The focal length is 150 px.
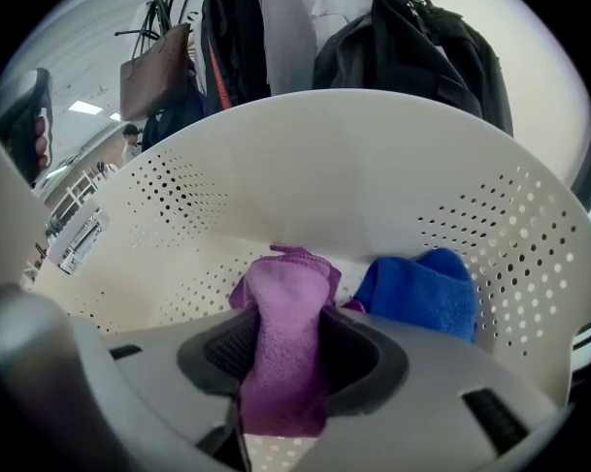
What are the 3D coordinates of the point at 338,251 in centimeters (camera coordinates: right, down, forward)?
(4.1, 1.5, 13.6)

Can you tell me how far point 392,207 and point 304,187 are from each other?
6.0 centimetres

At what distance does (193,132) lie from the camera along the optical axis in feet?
0.282

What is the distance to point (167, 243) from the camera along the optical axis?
0.147 metres

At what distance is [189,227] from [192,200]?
0.042m

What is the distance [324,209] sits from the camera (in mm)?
106

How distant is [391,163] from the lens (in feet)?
0.216

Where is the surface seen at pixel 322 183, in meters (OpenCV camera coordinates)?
(0.018, -0.034, 0.091)

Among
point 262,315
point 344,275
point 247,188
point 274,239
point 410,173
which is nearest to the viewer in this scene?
point 410,173

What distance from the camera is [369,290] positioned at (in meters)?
0.106

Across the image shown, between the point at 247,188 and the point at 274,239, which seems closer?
the point at 247,188

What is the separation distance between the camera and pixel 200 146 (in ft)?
0.311

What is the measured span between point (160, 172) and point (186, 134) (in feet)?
0.232

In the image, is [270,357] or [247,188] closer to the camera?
[270,357]

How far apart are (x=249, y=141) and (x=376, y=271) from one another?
13.6 centimetres

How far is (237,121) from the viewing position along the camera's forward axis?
0.074 metres

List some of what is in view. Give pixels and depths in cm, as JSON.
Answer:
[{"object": "purple towel", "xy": [284, 361], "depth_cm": 7.3}, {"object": "blue towel", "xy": [423, 293], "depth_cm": 7.8}]

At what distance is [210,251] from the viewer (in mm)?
178
